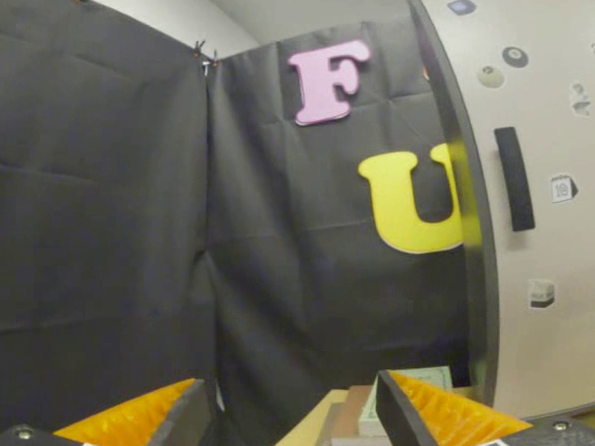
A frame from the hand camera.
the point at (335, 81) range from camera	1082 mm
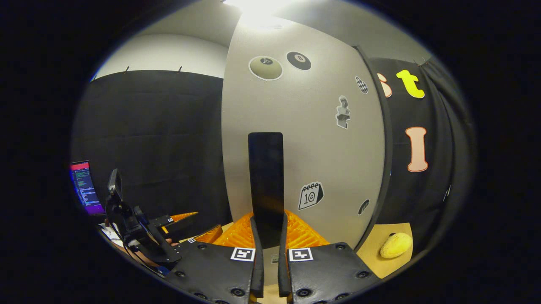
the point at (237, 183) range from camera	143 mm
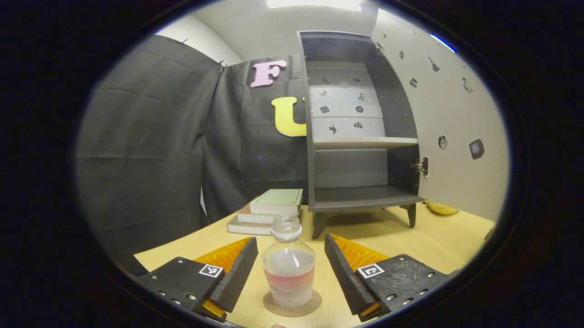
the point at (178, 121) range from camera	702 mm
